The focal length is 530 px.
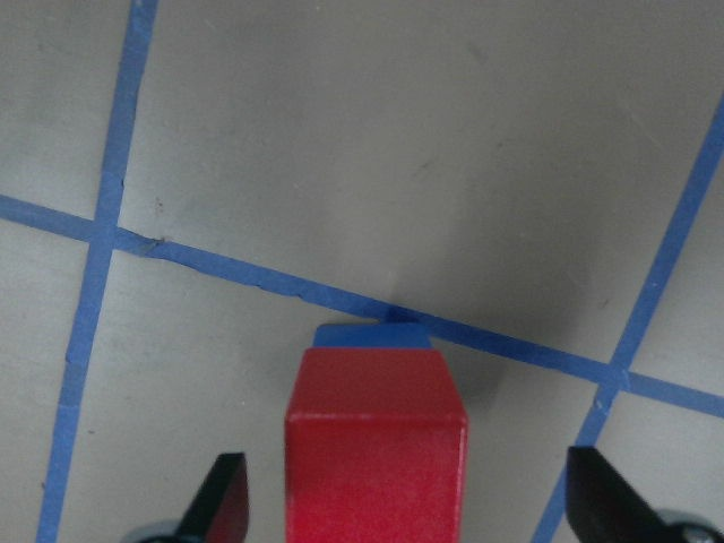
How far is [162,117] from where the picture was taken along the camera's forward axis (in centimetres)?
21.4

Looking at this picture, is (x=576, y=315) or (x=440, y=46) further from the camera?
(x=576, y=315)

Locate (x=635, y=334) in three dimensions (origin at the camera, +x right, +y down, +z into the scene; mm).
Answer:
(124, 28, 239)

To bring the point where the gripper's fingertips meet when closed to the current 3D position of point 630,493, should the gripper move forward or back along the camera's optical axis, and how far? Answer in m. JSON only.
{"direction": "back", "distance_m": 0.043}

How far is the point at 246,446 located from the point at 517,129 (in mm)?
188

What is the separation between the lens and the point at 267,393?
243 mm

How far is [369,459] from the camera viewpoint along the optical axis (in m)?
0.14

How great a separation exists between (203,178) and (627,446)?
0.23m

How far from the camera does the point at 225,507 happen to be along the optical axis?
12.5 centimetres

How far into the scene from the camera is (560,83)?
0.700ft

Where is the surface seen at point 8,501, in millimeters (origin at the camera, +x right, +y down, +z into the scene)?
(-173, 111, 254)

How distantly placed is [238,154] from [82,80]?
0.222 feet

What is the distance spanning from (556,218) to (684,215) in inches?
2.22

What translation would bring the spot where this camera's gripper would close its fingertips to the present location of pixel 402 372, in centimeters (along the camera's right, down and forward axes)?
(0.0, -2.5, 1.1)

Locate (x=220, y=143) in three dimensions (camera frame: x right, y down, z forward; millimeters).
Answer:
(-59, -54, 217)

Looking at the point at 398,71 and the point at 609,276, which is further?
the point at 609,276

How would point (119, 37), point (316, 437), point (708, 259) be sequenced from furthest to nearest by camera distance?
point (708, 259) > point (119, 37) > point (316, 437)

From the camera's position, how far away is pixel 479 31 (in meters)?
0.21

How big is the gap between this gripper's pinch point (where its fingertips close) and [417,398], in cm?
2.2

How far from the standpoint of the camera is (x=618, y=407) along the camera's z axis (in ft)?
0.81

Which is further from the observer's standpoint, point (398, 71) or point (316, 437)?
point (398, 71)

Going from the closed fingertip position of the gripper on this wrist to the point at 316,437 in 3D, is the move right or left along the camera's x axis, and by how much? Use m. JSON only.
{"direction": "left", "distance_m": 0.025}

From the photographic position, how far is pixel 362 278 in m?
0.23

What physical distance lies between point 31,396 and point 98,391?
0.104 feet

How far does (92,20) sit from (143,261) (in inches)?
3.84

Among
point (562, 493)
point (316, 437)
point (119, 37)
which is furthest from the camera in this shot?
point (562, 493)

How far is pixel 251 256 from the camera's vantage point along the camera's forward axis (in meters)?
0.23
